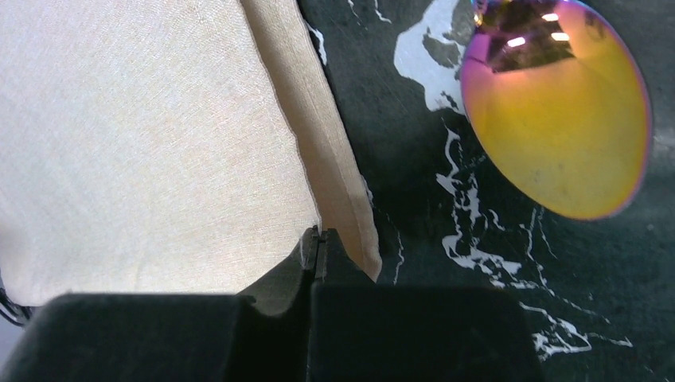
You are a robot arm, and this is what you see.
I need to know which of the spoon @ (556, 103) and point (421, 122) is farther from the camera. point (421, 122)
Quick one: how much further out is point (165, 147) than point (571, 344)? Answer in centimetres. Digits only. 6.8
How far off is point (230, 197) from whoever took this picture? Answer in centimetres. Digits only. 19.9
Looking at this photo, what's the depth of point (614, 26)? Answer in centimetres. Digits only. 9.5
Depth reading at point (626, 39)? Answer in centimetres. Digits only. 9.5
